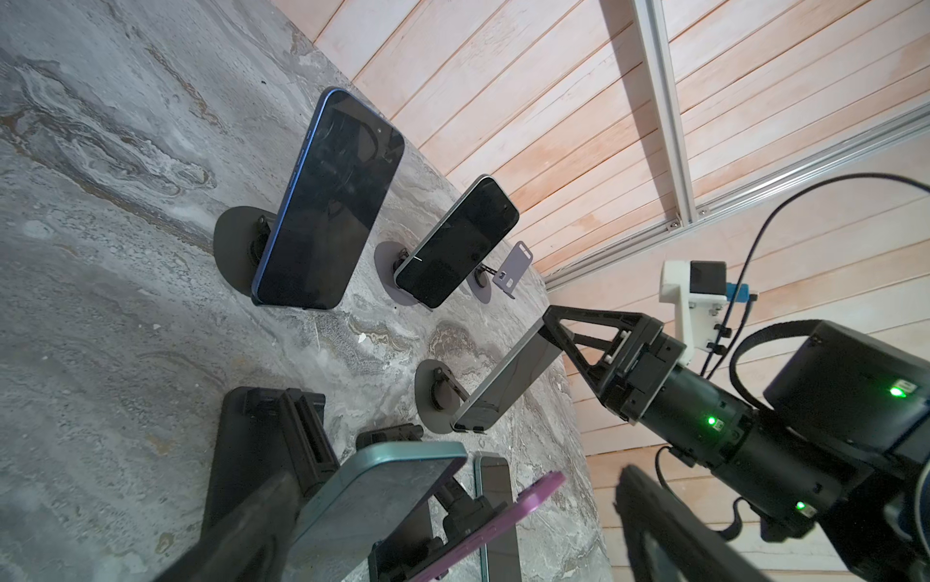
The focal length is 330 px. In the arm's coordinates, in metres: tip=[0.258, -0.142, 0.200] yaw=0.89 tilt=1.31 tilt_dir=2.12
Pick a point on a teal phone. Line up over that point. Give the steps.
Teal phone: pixel (392, 476)
Spot straight below the gripper: (333, 505)
Gap right in the picture ≈ 0.017 m
Gap up in the picture ≈ 0.011 m
Picture right, in the arm's axes = (cos(yaw), sin(yaw)) = (cos(0.89), sin(0.89)) = (0.629, 0.777)
Picture up, in the arm's axes = (-sin(yaw), cos(yaw)) = (-0.777, 0.629)
Move = gap right × picture right + gap up × picture up = 0.017 × (0.629, 0.777) + 0.011 × (-0.777, 0.629) = (0.002, 0.020) m
New position = tip + move = (0.258, -0.142) + (0.002, 0.020) = (0.260, -0.122) m
Length of the move = √(0.002² + 0.020²) = 0.02010 m
Lined up already (within 0.02 m)? 0.02010 ≥ 0.02, so no
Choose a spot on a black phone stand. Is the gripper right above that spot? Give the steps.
Black phone stand: pixel (243, 225)
Spot straight below the gripper: (333, 505)
Gap right in the picture ≈ -0.057 m
Gap up in the picture ≈ 0.189 m
Picture right, in the arm's axes = (cos(yaw), sin(yaw)) = (cos(0.89), sin(0.89)) = (0.629, 0.777)
Picture up, in the arm's axes = (-sin(yaw), cos(yaw)) = (-0.777, 0.629)
Move = gap right × picture right + gap up × picture up = -0.057 × (0.629, 0.777) + 0.189 × (-0.777, 0.629) = (-0.183, 0.075) m
New position = tip + move = (0.258, -0.142) + (-0.183, 0.075) = (0.075, -0.067) m
Length of the move = √((-0.183)² + 0.075²) = 0.198 m
Lined up (within 0.02 m)? 0.198 ≥ 0.02, so no
